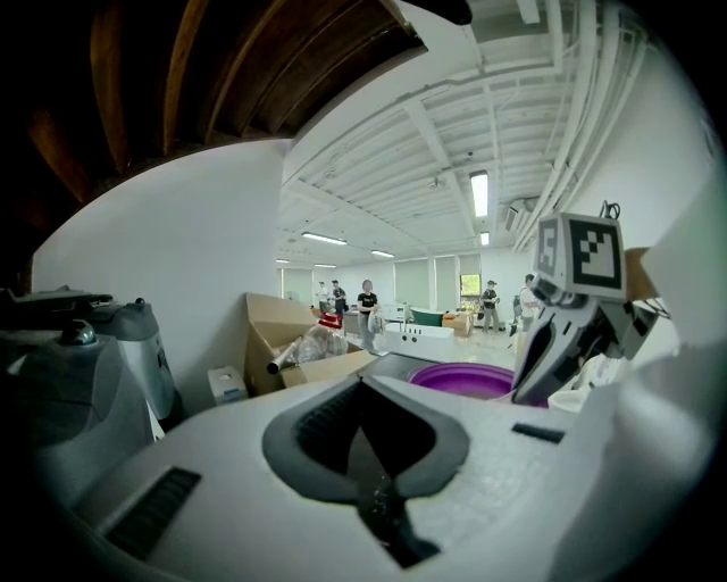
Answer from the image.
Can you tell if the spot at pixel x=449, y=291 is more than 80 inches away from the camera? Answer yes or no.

Yes.

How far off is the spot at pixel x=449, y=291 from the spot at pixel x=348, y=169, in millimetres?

4131 millimetres.

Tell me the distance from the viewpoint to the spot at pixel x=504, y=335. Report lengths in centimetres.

370.7 centimetres.

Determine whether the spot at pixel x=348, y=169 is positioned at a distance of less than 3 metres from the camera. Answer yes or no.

Yes.

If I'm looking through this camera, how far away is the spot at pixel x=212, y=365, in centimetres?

85.0 centimetres.

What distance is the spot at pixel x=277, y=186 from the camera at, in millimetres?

1231 millimetres.

